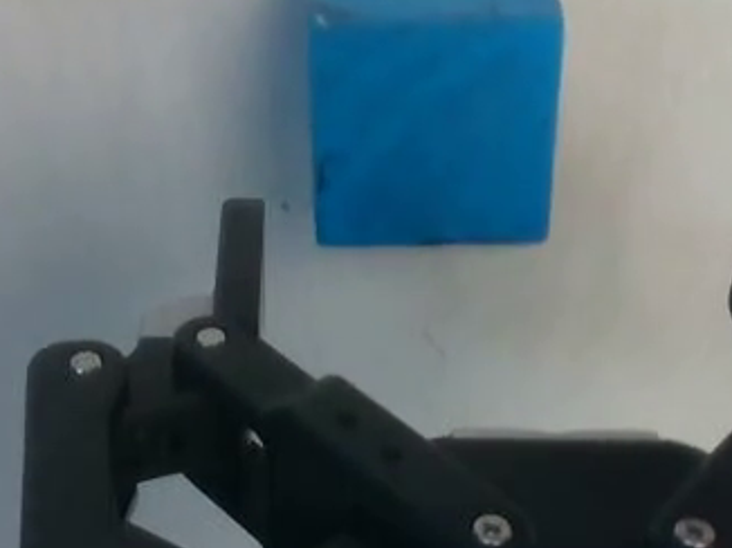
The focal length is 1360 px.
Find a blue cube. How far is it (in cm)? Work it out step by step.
Pixel: (432, 84)
Edges: (309, 92), (560, 87)
Apparent span = sqrt((560 - 309)^2 + (92 - 87)^2) = 251 px
Actual span ≈ 4.8 cm
Distance = focal length * actual span / apparent span = 1360 * 4.8 / 251 = 26.0 cm
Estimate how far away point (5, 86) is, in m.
0.32
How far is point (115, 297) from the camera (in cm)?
35.4
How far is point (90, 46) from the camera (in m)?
0.31
